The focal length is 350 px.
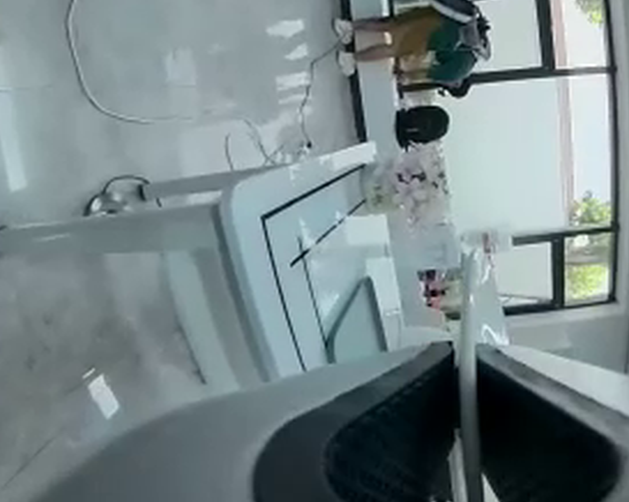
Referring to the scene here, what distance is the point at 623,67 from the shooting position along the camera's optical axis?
1946 mm

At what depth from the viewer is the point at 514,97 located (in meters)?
2.647

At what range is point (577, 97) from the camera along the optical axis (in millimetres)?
2386

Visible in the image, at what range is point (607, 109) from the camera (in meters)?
2.296

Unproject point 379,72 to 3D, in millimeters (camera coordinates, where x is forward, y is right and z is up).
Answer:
(2769, 482, 1553)

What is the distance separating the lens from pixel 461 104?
2.886 m

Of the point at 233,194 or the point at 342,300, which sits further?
the point at 342,300

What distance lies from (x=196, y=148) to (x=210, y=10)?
2.073 ft

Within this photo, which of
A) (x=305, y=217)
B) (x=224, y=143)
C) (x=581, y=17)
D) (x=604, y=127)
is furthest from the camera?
(x=604, y=127)

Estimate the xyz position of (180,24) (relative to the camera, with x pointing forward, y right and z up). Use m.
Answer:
(1.272, -0.600, 0.850)

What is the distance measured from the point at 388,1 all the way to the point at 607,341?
4328 mm

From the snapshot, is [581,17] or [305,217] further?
[581,17]

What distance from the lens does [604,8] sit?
1.907m

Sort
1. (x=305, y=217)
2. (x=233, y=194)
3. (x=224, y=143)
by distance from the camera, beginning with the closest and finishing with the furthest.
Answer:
(x=233, y=194) < (x=305, y=217) < (x=224, y=143)

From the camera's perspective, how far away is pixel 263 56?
1803 mm

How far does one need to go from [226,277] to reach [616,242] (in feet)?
13.002

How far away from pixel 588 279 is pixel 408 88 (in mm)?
2910

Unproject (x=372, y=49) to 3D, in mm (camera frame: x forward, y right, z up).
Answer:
(2613, 386, 1683)

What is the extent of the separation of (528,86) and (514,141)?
57.3 cm

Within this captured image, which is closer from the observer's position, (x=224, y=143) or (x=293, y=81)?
(x=224, y=143)

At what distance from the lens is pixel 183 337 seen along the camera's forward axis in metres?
1.228

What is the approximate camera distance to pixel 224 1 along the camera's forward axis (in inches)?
57.75

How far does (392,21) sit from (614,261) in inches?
133.80
